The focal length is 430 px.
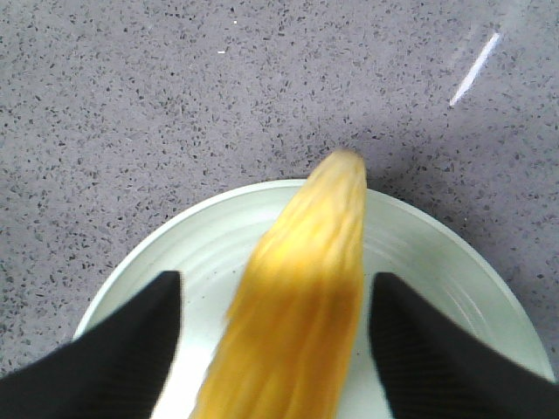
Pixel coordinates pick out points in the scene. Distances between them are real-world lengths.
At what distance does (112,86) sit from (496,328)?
0.217 meters

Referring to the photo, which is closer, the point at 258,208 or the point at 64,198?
the point at 258,208

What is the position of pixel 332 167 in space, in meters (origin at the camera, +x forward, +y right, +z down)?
(0.168, 0.021, -0.012)

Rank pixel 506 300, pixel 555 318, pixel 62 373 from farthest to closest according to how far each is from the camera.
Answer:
pixel 555 318
pixel 506 300
pixel 62 373

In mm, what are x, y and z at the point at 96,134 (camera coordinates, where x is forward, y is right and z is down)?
(229, -95, -33)

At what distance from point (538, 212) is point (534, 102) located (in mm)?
57

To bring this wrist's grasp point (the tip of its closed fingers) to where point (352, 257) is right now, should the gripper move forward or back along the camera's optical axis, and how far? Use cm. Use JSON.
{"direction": "forward", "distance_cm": 2.8}

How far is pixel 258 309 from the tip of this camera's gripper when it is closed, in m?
0.009

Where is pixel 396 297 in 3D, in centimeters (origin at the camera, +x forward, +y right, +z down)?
(10.1, 2.8, 2.3)

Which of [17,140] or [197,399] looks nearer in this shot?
[197,399]

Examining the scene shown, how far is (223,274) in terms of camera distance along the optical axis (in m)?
0.200

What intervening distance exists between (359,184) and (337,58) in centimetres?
9.4

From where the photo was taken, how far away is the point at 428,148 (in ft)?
0.716

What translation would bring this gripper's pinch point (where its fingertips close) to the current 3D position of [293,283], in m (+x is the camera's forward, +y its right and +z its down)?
(0.008, 0.004, -0.004)

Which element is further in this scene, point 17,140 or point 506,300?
point 17,140

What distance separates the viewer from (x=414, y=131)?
22.1 centimetres

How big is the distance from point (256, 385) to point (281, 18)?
0.192 meters

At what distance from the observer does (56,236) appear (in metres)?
0.217

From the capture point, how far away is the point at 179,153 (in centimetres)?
22.3

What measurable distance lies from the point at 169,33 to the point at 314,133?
9.9cm

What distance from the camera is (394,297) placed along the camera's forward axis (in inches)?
4.01

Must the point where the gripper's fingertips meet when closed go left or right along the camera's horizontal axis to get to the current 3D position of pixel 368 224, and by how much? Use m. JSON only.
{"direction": "right", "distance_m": 0.039}

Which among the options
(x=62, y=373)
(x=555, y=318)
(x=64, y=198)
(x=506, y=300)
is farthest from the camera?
(x=64, y=198)

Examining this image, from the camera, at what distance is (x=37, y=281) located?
21.3cm

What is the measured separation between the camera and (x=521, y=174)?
0.214m

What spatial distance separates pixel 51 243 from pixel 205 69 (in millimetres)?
119

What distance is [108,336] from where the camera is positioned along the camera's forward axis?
0.269 feet
